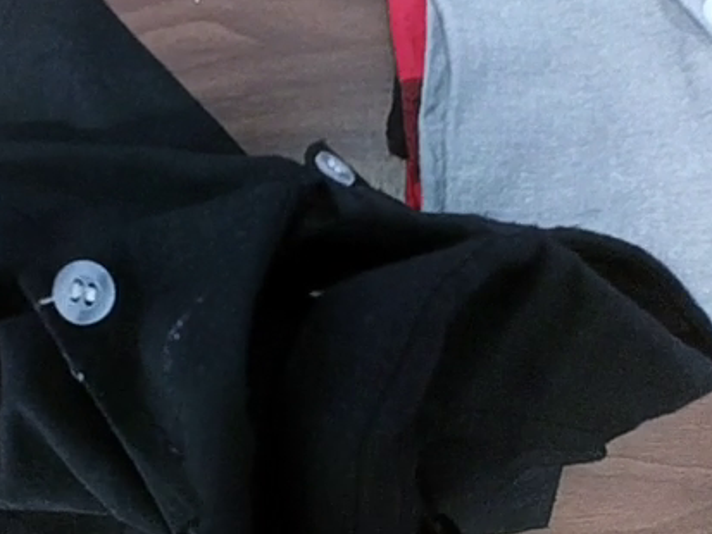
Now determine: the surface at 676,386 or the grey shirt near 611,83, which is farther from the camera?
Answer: grey shirt near 611,83
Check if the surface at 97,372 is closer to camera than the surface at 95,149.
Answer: Yes
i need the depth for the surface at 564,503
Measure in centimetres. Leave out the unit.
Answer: 20.4
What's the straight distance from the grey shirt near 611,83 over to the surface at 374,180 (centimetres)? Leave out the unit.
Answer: 9.3
